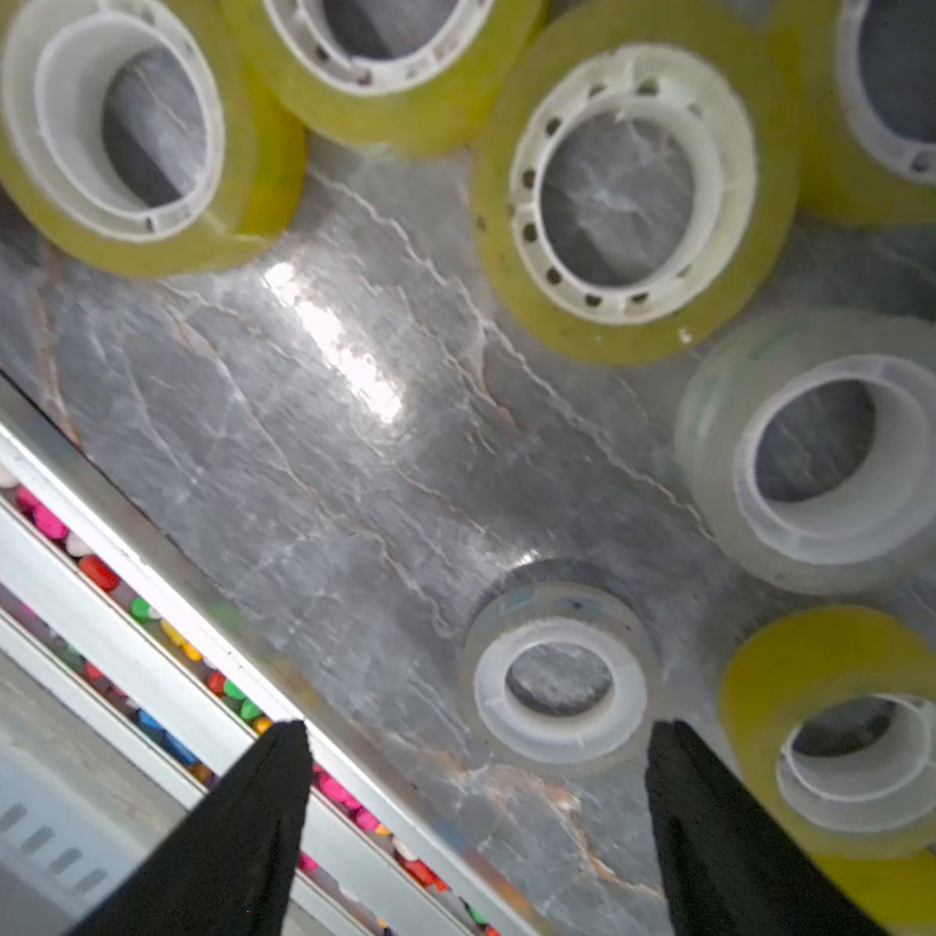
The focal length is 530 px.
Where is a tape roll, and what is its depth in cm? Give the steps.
Pixel: (665, 63)
Opposite edges: (472, 181), (797, 181)
Apparent size = 797 − 472 = 325 px
Real size ≈ 4.7 cm
Depth = focal length × real size ÷ apparent size = 530 × 4.7 ÷ 325 = 7.7 cm
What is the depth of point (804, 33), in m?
0.07
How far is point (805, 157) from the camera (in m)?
0.08
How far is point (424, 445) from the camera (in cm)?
11.3
